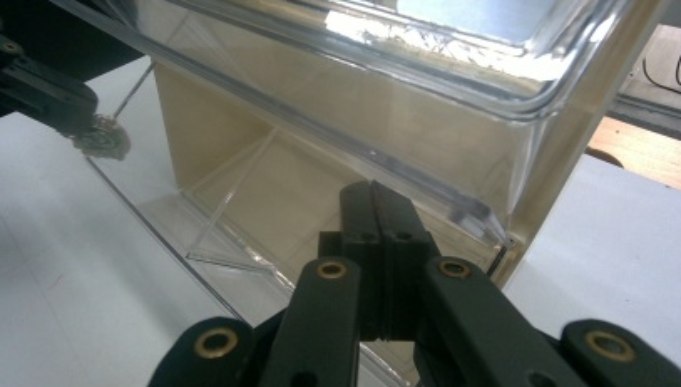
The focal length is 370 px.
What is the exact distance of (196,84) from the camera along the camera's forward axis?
28.7 cm

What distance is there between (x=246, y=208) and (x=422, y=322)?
249mm

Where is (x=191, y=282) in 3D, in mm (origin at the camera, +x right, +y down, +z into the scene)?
(-109, 65, 265)

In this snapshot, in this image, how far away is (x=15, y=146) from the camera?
15.29 inches

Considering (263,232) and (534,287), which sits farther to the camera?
(263,232)

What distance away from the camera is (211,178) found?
1.094ft

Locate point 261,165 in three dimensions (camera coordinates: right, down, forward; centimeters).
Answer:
(-7.4, -2.7, 34.1)

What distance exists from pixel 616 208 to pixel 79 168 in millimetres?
486

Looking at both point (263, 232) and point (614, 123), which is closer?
point (263, 232)

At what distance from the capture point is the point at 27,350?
239 mm

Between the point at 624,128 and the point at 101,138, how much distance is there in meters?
0.47

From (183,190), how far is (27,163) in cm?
18.5

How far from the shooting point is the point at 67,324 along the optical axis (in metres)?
0.25

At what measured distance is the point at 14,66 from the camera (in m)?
0.19

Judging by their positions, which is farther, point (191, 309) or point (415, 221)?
point (191, 309)

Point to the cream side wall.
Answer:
[569,158]

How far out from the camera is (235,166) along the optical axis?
34.3cm

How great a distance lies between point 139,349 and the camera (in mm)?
235
